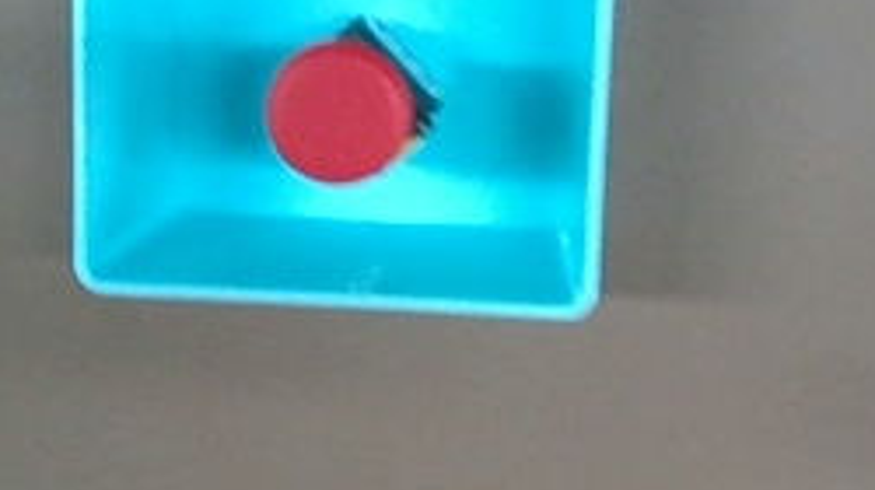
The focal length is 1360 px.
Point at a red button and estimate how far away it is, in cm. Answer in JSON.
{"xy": [341, 99], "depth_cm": 35.4}
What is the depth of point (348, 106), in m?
0.354
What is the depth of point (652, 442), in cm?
44.8
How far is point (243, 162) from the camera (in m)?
0.440
